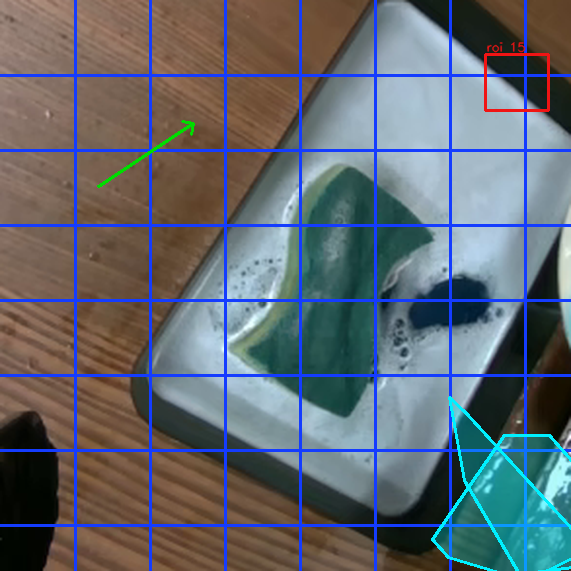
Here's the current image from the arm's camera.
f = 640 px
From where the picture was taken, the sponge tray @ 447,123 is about thirty-seven centimetres away.
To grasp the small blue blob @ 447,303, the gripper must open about three centimetres.
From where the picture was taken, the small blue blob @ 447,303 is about thirty-seven centimetres away.
